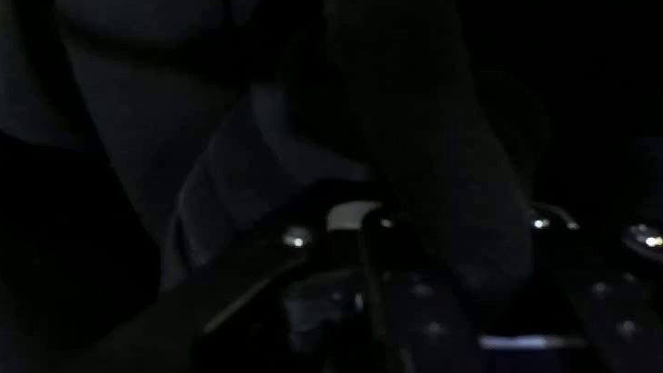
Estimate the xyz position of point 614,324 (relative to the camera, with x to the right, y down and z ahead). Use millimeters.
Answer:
(39, 19, 96)

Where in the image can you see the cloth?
(433,112)

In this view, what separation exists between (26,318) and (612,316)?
14.5 cm

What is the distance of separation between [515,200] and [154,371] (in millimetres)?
65

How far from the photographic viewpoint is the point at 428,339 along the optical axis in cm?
9.0

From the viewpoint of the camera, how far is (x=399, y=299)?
9.8 cm

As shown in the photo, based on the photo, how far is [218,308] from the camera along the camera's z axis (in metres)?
0.103

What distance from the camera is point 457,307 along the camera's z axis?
0.098 m

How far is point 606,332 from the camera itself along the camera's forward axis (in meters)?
0.095

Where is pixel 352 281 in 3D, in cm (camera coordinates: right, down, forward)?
(0.3, 1.4, 10.3)

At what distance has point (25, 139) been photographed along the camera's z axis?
22.2 cm

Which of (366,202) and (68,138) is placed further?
(68,138)

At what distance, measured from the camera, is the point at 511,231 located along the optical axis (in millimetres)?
113

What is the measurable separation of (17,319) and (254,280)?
0.098m

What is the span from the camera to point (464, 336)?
91 mm
